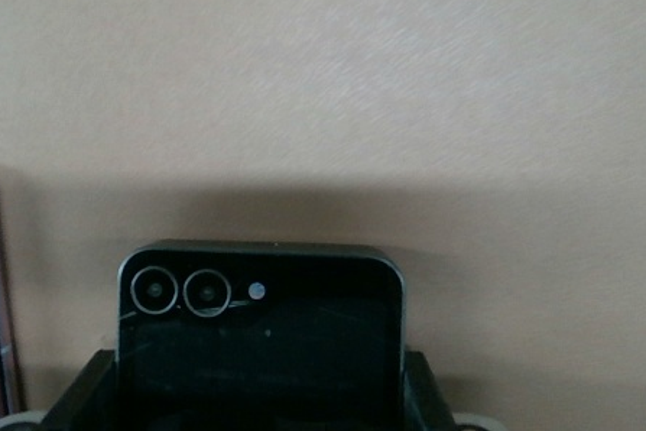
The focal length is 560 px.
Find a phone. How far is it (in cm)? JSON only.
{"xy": [259, 350], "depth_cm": 13.9}
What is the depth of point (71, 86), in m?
0.160
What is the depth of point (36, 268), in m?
0.163
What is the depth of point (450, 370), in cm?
15.4
